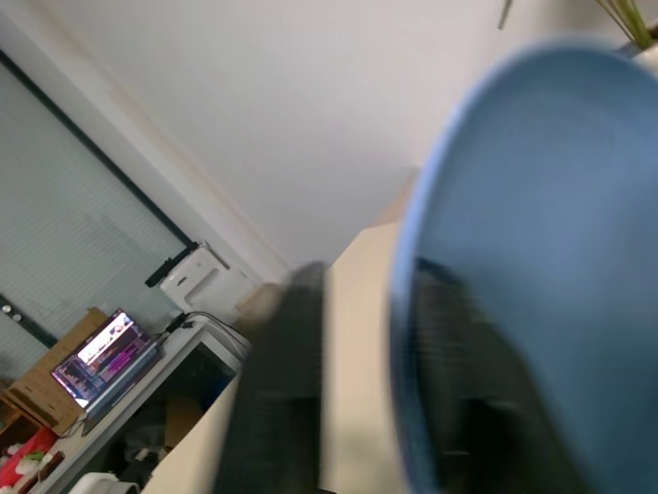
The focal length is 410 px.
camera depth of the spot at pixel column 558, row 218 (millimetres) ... 137
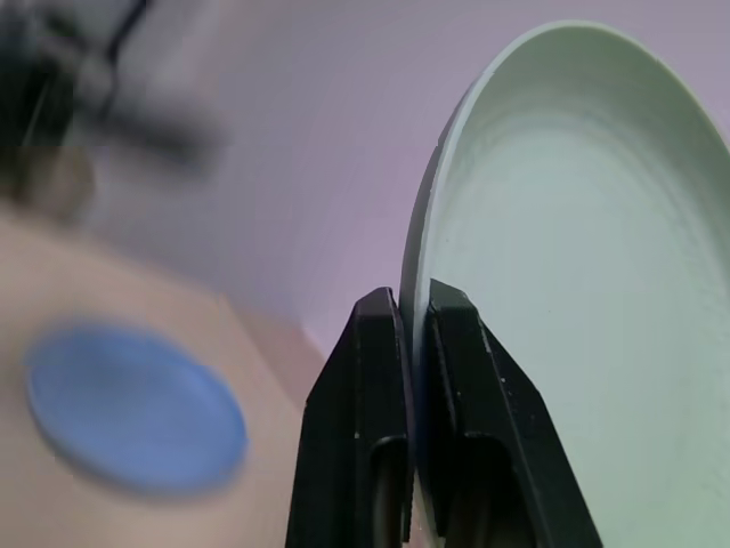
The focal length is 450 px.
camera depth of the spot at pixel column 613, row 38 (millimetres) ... 132
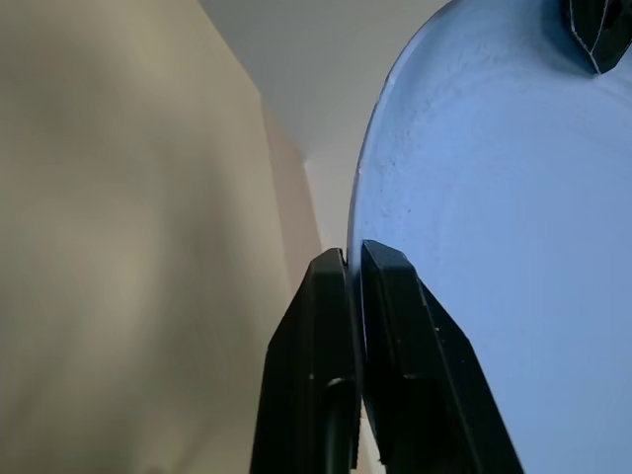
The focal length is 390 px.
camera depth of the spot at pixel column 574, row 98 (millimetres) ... 144
